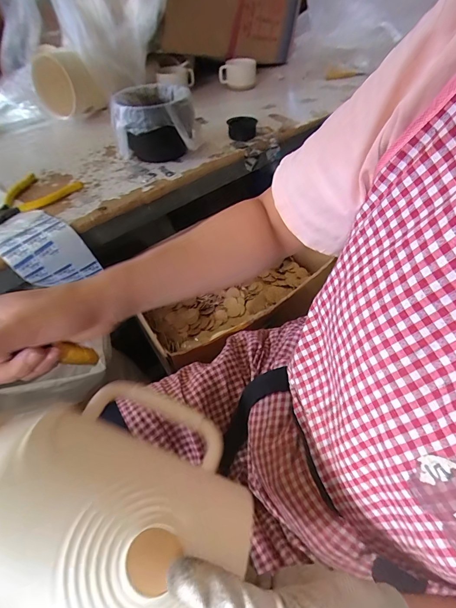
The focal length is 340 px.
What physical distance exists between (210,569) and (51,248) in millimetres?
492

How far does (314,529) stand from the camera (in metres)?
0.31

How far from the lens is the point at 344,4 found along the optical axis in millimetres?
940

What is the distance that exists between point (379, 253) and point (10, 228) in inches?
21.97

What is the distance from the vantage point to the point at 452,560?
19.2cm

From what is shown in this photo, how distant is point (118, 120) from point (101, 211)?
196mm

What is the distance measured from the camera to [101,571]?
0.19 m

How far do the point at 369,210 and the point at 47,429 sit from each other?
272 millimetres

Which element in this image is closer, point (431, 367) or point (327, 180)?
point (431, 367)

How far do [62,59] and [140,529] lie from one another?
3.504 ft

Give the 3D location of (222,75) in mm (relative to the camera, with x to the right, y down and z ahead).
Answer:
(-17, -698, 1041)

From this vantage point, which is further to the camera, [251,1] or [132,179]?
[251,1]

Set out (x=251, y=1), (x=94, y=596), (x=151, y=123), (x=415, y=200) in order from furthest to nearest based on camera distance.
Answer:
(x=251, y=1) > (x=151, y=123) > (x=415, y=200) > (x=94, y=596)

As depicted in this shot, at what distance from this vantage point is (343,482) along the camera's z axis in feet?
0.85

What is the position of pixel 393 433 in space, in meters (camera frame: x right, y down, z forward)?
(0.103, 0.080, 0.211)

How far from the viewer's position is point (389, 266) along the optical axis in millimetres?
215

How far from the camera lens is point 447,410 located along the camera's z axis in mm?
188

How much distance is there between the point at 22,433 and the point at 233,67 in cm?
117.2

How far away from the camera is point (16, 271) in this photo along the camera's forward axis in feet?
1.69

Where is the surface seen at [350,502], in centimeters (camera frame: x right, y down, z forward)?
(9.4, 15.3, 26.2)

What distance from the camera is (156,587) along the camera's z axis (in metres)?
0.19

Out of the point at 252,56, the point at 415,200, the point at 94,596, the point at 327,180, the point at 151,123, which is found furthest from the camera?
the point at 252,56

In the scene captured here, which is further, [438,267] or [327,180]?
[327,180]
